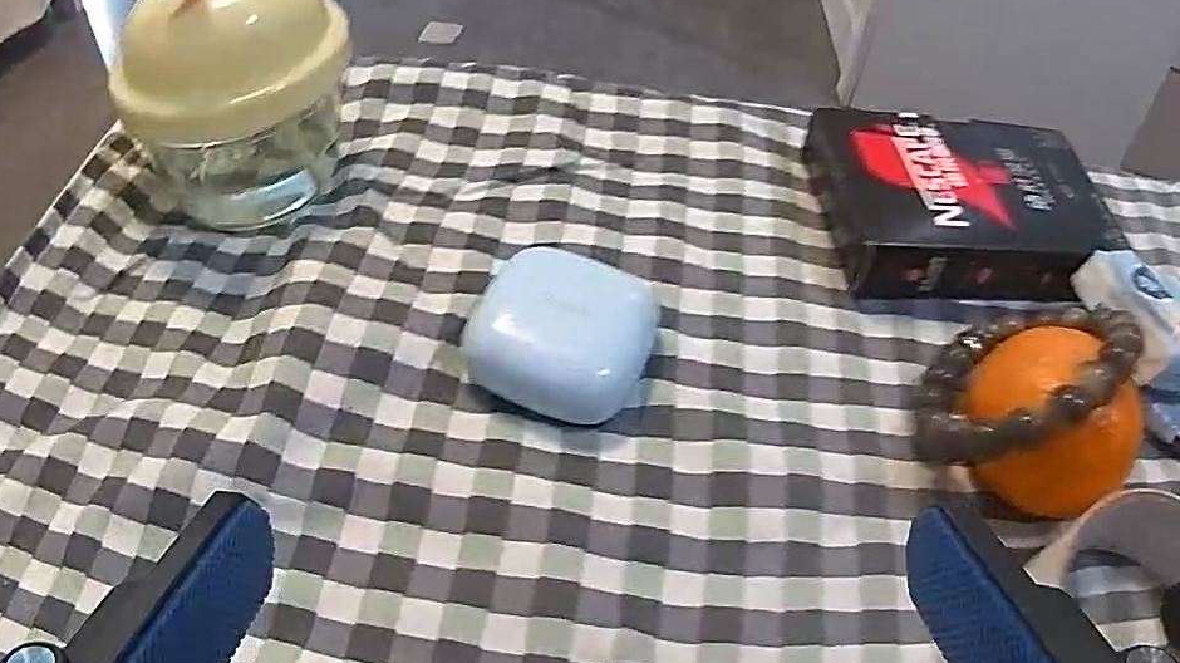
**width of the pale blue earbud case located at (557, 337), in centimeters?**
4.8 cm wide.

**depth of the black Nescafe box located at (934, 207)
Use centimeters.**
Its depth is about 24.7 cm.

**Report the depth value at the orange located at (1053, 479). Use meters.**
0.175 m or so.

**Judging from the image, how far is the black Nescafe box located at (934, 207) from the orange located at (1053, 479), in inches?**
I'd say 4.2 in.

